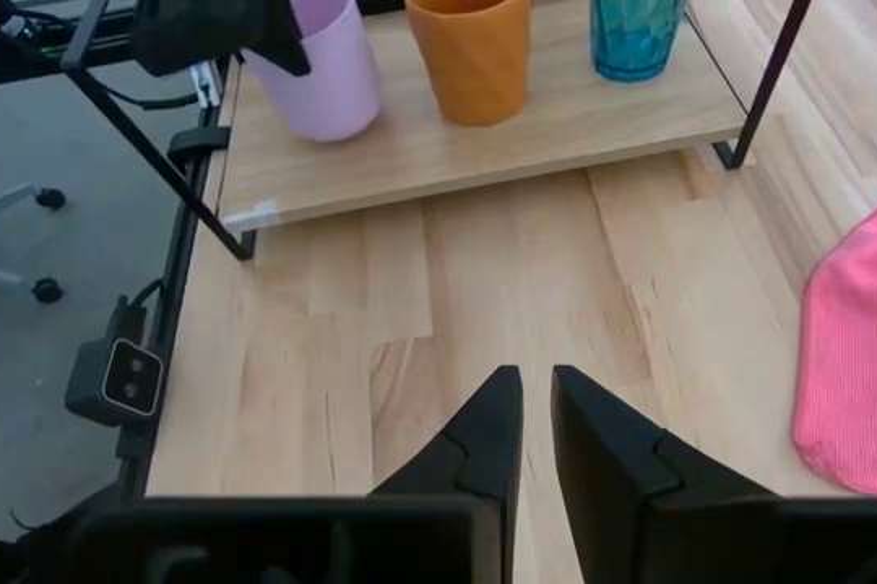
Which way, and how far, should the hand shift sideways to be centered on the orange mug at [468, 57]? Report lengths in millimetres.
Roughly 27 millimetres left for the orange mug at [468, 57].
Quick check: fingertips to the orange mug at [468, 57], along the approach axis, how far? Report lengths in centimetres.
Still 28.6 centimetres.
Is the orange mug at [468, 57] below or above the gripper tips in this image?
In the image, the orange mug at [468, 57] is above the gripper tips.
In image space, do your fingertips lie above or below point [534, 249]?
The fingertips appear below point [534, 249] in the photo.
